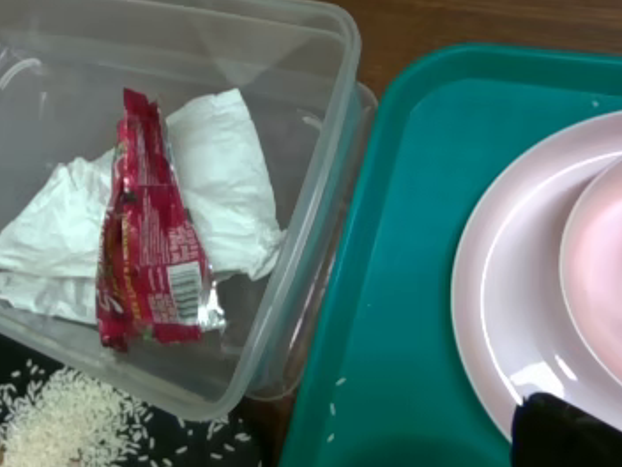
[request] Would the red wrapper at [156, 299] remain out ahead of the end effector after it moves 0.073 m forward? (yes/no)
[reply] Yes.
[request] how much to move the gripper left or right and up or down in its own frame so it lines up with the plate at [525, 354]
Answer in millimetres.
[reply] In the gripper's own frame, pointing the fingers straight at the plate at [525, 354] calls for a shift of 137 mm to the right and 110 mm down.
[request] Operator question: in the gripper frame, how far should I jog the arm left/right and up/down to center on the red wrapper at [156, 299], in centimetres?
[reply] It's 4.3 cm to the left and 9.5 cm down in the gripper's frame.
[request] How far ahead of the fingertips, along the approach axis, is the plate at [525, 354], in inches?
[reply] 5.8 in or so.
